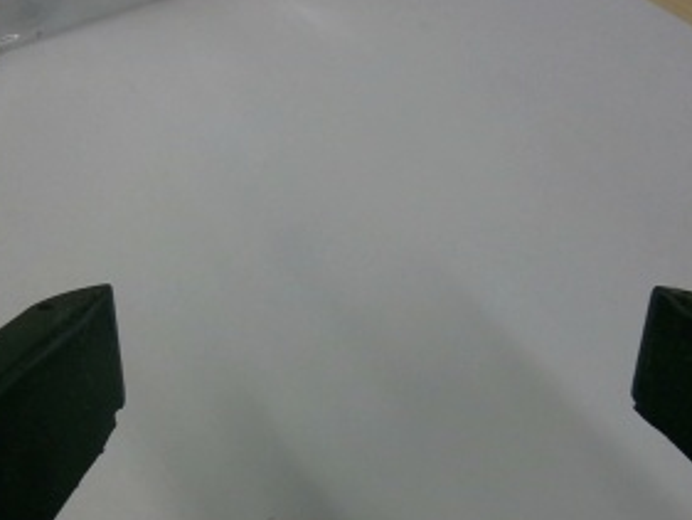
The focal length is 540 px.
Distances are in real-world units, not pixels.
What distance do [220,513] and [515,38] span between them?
0.282 meters

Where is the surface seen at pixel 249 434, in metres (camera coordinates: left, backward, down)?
(0.032, -0.174, 0.058)

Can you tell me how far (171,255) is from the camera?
8.10 inches

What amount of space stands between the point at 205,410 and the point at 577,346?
0.457 feet

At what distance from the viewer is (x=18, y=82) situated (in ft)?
0.803

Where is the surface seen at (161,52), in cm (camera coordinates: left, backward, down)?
(9.2, -26.6, -10.3)

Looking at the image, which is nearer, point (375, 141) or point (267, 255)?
point (267, 255)

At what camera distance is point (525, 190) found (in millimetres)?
244

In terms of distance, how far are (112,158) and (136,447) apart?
12.4cm

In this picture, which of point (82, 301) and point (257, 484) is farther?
point (257, 484)

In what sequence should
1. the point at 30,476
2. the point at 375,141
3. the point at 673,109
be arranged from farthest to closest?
1. the point at 673,109
2. the point at 375,141
3. the point at 30,476

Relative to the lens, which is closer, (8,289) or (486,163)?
(8,289)

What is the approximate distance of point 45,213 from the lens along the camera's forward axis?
20.9cm

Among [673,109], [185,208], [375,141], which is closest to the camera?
[185,208]

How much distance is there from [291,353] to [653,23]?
303 mm

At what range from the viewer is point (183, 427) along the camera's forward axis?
0.172 meters

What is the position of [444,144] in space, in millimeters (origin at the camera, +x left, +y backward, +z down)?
(-46, -254, -54)

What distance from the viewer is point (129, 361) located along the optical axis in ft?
0.596

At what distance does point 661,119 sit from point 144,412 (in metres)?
0.282

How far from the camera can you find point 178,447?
6.65 inches

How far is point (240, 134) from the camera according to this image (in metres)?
0.243

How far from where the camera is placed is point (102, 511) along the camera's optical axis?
0.157 m

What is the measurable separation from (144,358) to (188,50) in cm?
16.4
